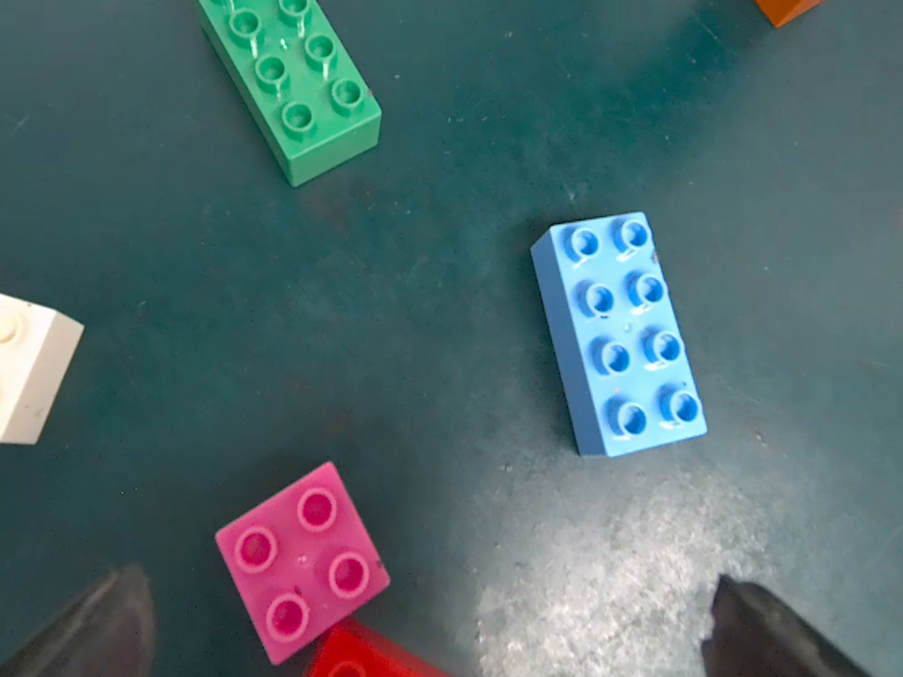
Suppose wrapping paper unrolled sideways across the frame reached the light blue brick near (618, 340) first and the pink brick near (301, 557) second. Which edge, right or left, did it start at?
right
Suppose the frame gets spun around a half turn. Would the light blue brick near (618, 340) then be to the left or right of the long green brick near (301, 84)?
left
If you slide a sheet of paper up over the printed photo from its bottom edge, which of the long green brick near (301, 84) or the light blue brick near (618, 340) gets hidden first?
the light blue brick
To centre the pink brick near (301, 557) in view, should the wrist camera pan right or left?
left
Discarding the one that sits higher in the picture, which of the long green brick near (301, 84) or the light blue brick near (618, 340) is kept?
the light blue brick
